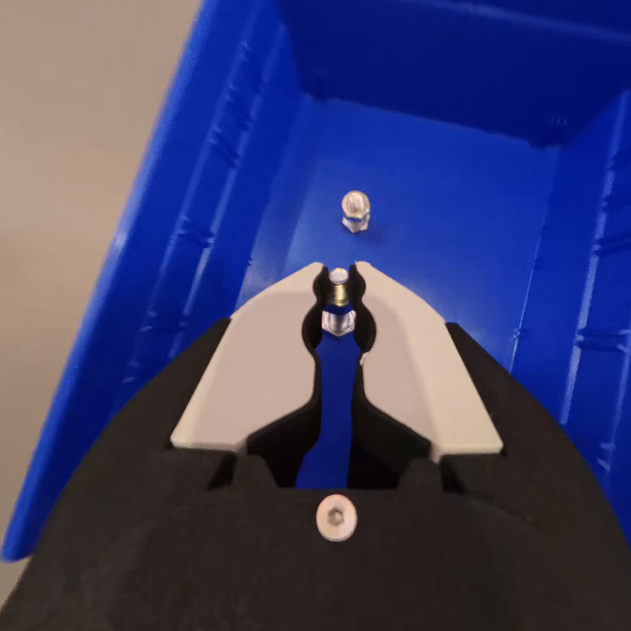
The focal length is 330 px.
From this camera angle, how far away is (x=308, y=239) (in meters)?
0.223

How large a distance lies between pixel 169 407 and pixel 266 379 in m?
0.021

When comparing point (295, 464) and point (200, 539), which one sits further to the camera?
point (295, 464)

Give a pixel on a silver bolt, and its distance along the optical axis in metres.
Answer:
[338, 293], 0.129 metres

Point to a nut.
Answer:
(338,321)

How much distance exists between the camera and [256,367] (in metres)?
0.082

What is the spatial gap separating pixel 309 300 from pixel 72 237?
23.2 cm

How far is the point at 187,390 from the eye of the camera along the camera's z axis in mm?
77

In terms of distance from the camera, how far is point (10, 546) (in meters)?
0.129

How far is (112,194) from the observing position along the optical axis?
24.7 cm

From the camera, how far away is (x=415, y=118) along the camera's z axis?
8.54 inches

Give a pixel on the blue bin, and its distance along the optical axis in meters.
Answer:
(413, 39), 0.164 meters

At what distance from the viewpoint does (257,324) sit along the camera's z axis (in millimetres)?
95

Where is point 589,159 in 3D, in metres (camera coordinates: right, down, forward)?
(0.157, -0.090, 0.170)

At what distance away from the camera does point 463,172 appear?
0.690ft

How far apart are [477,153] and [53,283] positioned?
313 mm

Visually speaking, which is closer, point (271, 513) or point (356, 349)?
point (271, 513)

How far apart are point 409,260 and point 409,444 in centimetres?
16.6

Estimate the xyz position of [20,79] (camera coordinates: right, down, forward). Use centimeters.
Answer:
(-23.0, -18.8, 26.2)
